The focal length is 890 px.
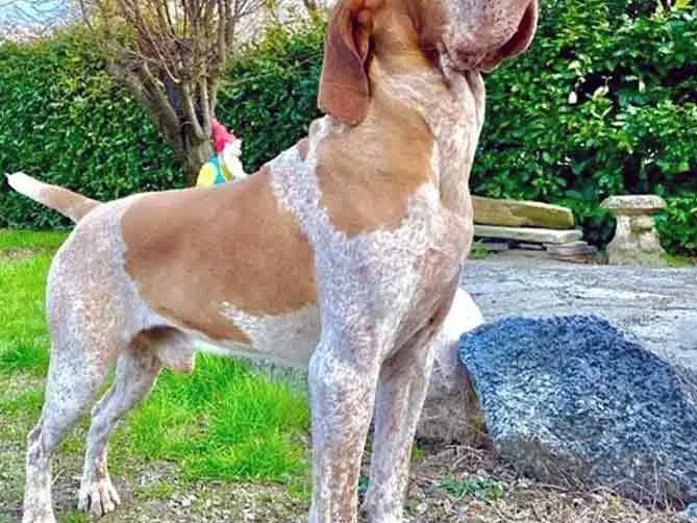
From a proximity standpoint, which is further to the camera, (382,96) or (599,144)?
(599,144)

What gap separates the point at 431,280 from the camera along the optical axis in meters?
2.10

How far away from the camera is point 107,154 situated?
35.0ft

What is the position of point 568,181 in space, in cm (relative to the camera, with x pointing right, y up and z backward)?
(186, 68, -779)

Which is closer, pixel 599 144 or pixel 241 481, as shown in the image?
pixel 241 481

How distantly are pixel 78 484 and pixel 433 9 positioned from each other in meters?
2.26

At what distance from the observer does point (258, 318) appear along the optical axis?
2288 millimetres

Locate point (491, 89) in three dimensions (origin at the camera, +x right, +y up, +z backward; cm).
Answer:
(120, 146, -768)

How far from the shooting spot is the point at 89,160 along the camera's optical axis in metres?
10.9

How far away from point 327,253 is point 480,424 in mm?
1686

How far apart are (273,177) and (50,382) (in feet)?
3.29

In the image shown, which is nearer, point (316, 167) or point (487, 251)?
point (316, 167)

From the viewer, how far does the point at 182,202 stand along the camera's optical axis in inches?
96.9

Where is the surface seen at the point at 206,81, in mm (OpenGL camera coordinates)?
(-1264, 1600, -7839)

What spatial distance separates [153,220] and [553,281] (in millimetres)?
3764

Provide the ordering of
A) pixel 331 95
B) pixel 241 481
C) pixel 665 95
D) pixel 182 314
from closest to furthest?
pixel 331 95 < pixel 182 314 < pixel 241 481 < pixel 665 95

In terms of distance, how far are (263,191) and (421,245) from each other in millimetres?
462

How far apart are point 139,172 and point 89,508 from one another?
7.78 metres

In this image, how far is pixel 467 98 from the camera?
2.09 m

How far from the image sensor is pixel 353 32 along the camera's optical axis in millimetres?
2030

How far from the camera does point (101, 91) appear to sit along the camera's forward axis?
10.5 m

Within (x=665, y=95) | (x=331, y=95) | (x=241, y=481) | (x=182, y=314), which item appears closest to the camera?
(x=331, y=95)

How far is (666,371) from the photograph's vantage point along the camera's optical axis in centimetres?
309
